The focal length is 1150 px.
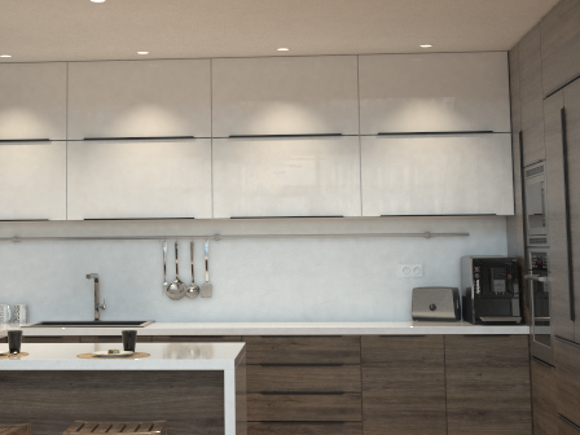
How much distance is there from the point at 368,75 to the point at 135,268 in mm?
1829

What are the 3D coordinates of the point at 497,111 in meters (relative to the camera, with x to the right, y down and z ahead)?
(1.19, -0.61, 6.67)

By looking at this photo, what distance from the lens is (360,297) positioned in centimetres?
698

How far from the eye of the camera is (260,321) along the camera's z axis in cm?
687

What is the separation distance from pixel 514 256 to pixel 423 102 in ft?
3.30

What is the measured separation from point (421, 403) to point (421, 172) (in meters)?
1.29

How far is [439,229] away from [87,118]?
220 cm

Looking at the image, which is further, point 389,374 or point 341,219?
point 341,219

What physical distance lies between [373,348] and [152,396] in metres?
1.88

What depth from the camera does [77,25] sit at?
563cm

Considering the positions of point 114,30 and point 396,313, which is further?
point 396,313

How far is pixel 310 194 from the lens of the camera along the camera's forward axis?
667cm

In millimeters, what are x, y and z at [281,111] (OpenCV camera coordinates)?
(-49, -616, 6690)

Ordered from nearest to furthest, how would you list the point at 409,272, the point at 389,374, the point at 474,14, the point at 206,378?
the point at 206,378, the point at 474,14, the point at 389,374, the point at 409,272

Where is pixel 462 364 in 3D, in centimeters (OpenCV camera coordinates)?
(93, 78, 637)

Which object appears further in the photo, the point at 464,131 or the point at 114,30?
the point at 464,131

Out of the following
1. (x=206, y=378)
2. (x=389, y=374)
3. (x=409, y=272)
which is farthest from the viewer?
(x=409, y=272)

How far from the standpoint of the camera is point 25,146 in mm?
6709

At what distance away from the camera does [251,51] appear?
6506 mm

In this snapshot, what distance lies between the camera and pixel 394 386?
6377mm

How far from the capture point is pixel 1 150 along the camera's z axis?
22.0 feet

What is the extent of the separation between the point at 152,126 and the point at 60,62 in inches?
26.6

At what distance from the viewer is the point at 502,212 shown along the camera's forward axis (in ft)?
21.8
